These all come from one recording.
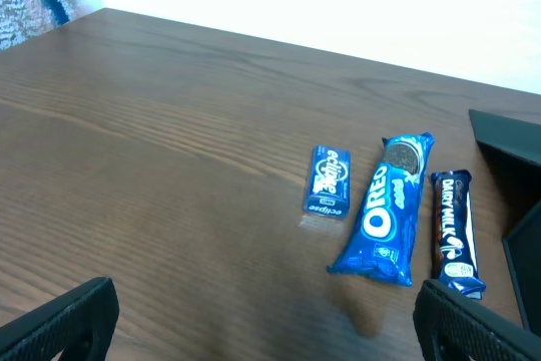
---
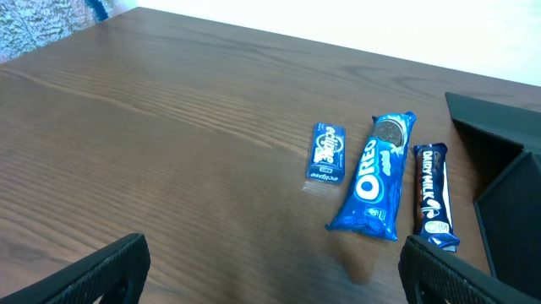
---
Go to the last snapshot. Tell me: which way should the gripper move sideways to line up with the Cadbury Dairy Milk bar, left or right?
right
